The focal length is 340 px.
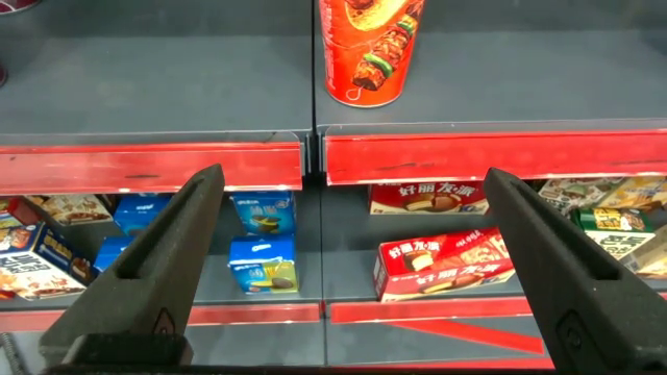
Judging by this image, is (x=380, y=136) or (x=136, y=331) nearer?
(x=136, y=331)

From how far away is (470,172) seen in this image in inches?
11.68

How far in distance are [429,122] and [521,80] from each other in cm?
10.6

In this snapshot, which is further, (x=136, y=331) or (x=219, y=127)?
(x=219, y=127)

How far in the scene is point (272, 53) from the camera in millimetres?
329

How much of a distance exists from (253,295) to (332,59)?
46.6cm

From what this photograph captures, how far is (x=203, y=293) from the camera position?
0.595 m

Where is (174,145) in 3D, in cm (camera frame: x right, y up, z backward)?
(-12.0, 3.2, -25.9)

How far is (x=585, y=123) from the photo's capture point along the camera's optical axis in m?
0.283

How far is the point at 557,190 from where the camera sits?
1.873ft

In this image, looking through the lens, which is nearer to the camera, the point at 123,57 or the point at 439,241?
the point at 123,57

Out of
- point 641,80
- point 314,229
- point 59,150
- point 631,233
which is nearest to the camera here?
point 59,150

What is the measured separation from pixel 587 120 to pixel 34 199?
2.612 feet

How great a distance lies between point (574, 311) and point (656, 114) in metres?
0.314

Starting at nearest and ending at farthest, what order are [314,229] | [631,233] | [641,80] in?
[641,80]
[631,233]
[314,229]

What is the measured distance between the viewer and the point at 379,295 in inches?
23.06

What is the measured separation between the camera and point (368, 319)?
605mm

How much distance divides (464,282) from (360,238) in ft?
0.663

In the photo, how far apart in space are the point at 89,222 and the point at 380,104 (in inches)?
24.70

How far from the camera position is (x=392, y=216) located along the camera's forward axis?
0.691 meters

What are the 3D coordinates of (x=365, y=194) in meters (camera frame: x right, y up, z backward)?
(0.070, -0.016, -0.719)

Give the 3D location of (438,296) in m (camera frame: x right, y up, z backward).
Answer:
(0.188, -0.195, -0.601)

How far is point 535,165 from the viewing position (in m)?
0.293
